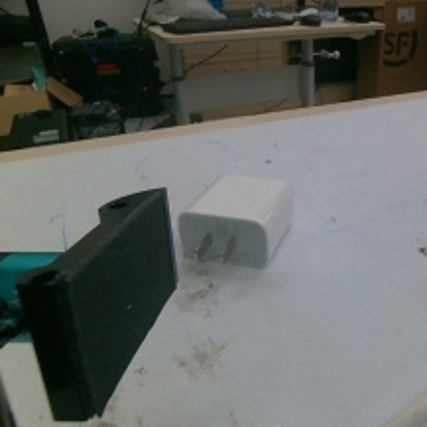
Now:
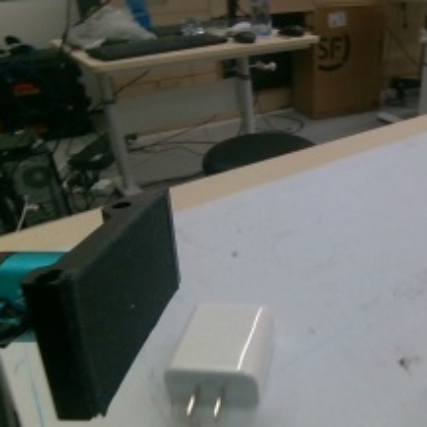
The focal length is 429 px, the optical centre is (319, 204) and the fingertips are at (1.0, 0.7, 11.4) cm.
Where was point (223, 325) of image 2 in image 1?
[243, 190]
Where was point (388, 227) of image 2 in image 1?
out of view
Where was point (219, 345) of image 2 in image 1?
[236, 202]
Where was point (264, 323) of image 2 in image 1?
[283, 194]
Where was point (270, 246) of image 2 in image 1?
[304, 158]
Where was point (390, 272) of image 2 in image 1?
[423, 185]
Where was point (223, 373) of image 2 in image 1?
[235, 219]
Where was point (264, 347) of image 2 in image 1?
[281, 211]
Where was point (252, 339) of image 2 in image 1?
[270, 201]
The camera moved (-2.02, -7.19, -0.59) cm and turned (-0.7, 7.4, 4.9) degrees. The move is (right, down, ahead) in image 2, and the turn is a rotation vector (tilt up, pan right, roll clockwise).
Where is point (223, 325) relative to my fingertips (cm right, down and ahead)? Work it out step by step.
In image 1: (243, 190)
Lens distortion: small
Without the rotation = (243, 190) rotated by (0.7, -7.4, -4.9) degrees = (183, 193)
Disparity in y = 193 - 325 = -132 px
Pixels from centre = 193 - 204 = -11 px
Depth = (focal length × move down - pixels from centre × move ahead) / disparity = (429 × (-7.19) - (-11) × (-0.59)) / (-132) = (-3084.51 - 6.49) / (-132) = -3091 / (-132) = 23.4 cm
Right of the camera = (x - centre x) × depth / focal length = (223 - 319) × 23.4 / 429 = -5.2 cm
Down from the camera = (y - centre y) × depth / focal length = (325 - 204) × 23.4 / 429 = 6.6 cm
From the fingertips = (right, down, depth) - fingertips = (-5.2, 6.6, 23.4) - (1.0, 0.7, 11.4) = (-6.2, 5.9, 12.0) cm
If I closed now, would that point be between the fingertips? no
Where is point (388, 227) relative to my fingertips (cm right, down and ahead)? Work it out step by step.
In image 1: out of view, so can't triangulate
Depth ≈ 36.8 cm
Right of the camera = (x - centre x) × depth / focal length = (388 - 319) × 36.8 / 429 = 5.9 cm
Down from the camera = (y - centre y) × depth / focal length = (227 - 204) × 36.8 / 429 = 2.0 cm
From the fingertips = (right, down, depth) - fingertips = (5.9, 2.0, 36.8) - (1.0, 0.7, 11.4) = (4.9, 1.3, 25.4) cm
If I closed now, would that point be between the fingertips? no
